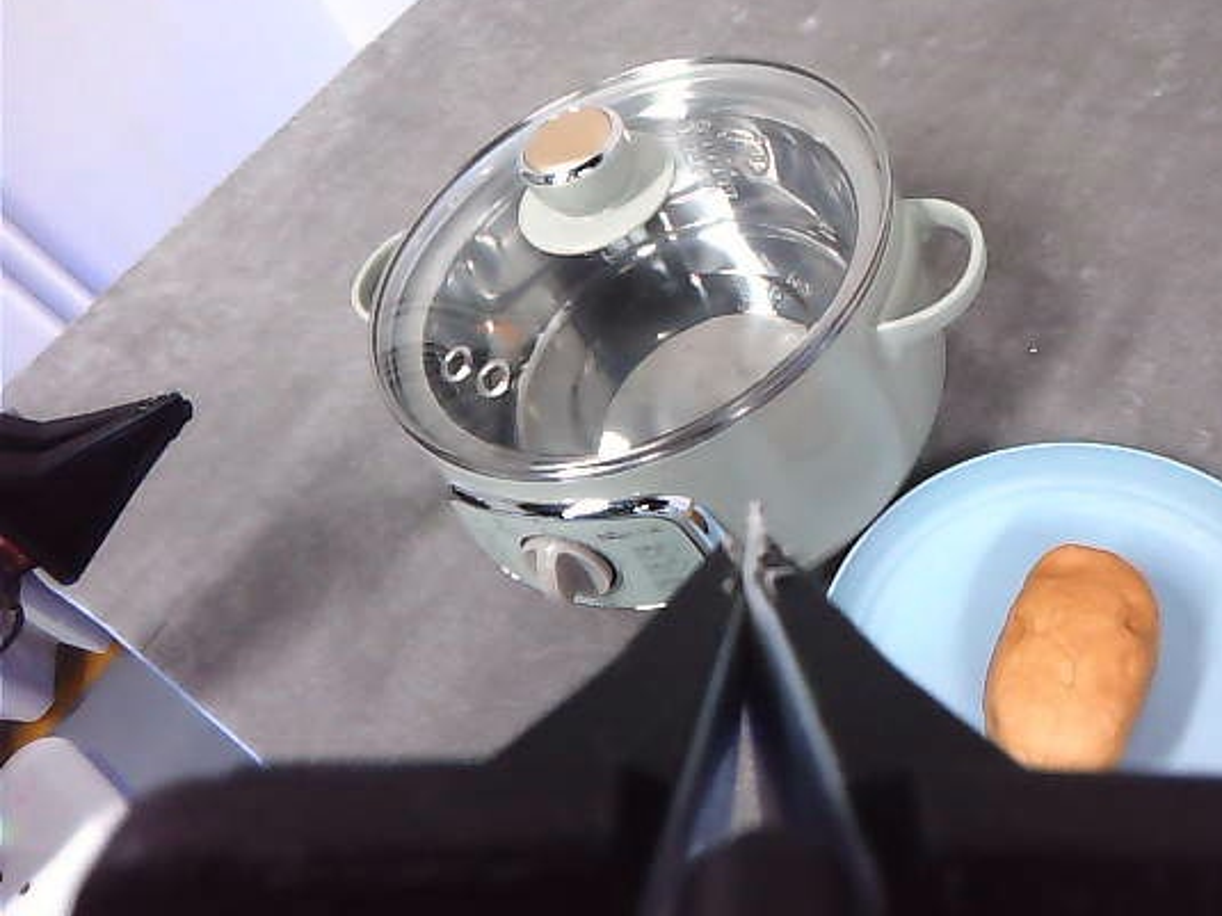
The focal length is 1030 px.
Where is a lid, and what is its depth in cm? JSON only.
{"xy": [652, 254], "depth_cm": 55.0}
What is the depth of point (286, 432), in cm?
65.0
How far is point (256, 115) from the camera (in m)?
1.510
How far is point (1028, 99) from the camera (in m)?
0.627
